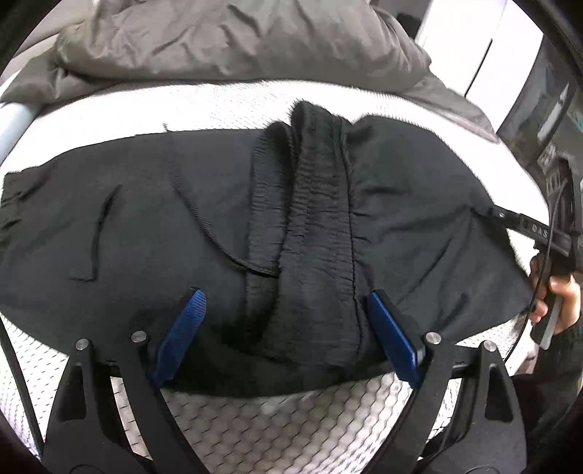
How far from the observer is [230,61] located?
1.108 ft

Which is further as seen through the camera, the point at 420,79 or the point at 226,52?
the point at 420,79

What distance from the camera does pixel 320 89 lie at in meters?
0.418

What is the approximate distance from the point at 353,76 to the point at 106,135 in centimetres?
53.5

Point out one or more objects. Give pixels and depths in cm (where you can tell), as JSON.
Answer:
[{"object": "crumpled grey duvet", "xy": [233, 40]}, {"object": "white textured mattress", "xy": [277, 423], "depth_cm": 12.8}, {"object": "ribbed waistband", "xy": [313, 204]}]

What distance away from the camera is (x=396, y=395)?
0.155 m

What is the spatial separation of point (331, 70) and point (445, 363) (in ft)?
1.819

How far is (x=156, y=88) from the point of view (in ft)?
1.095

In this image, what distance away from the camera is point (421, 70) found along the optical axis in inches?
17.86

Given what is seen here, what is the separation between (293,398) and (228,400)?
0.166 ft

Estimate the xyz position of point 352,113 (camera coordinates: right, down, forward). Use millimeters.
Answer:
(128, -239, 383)

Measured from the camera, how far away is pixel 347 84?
1.475 feet

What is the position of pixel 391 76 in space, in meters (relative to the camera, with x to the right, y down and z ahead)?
(0.278, -0.427, 0.444)

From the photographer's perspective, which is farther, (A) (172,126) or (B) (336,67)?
(B) (336,67)

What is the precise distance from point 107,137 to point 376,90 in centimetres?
61.9

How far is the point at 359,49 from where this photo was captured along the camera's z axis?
36.9cm

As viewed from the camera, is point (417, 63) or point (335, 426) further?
point (417, 63)

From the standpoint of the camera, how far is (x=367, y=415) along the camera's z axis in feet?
0.465
